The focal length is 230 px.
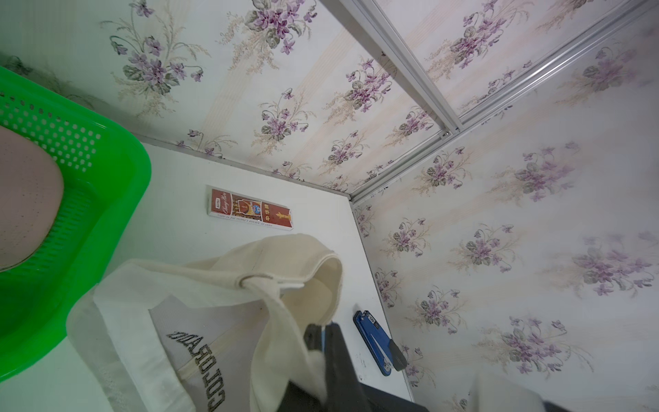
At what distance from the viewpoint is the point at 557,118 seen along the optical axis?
554 millimetres

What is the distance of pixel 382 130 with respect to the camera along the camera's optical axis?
0.635 m

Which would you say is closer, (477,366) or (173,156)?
(173,156)

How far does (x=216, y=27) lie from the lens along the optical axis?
33.8 centimetres

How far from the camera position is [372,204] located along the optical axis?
86.0 cm

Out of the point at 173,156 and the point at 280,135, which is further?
the point at 280,135

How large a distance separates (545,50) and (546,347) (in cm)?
63.8

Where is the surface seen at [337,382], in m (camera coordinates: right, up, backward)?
(0.004, -0.047, -0.064)

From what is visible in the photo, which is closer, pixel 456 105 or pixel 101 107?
pixel 101 107

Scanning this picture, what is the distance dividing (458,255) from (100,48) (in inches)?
33.25

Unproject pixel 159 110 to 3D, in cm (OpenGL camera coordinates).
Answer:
(-29.4, 15.4, -40.9)

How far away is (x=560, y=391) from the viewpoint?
0.505 metres

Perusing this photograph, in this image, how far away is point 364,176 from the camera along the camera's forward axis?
2.659 feet

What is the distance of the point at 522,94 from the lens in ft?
1.954

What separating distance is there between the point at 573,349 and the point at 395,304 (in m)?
0.403

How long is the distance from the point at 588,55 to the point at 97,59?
37.59 inches

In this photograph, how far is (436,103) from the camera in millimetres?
535
